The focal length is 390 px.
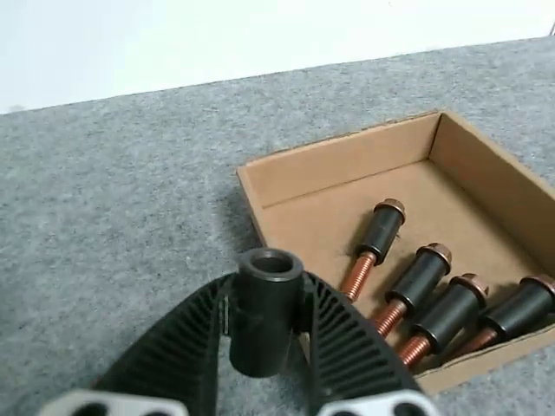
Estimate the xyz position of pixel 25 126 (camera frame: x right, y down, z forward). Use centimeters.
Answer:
(-25.7, -8.1, 38.4)

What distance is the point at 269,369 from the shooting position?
122mm

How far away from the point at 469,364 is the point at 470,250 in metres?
0.085

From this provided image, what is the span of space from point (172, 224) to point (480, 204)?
8.13 inches

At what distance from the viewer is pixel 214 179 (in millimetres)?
301

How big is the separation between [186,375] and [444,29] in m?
0.455

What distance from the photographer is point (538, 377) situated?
179mm

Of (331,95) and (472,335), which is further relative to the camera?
(331,95)

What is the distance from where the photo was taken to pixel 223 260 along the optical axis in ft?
0.797

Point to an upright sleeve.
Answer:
(264, 311)

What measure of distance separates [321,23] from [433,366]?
34.3cm

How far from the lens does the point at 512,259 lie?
225 mm

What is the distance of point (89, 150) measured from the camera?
1.129ft

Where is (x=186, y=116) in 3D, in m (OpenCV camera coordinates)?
(-0.097, -0.088, 0.374)

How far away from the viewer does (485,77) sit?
15.14 inches

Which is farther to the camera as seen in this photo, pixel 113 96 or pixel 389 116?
pixel 113 96

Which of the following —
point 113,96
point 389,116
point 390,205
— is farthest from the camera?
point 113,96

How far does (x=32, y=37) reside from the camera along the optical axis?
1.198ft
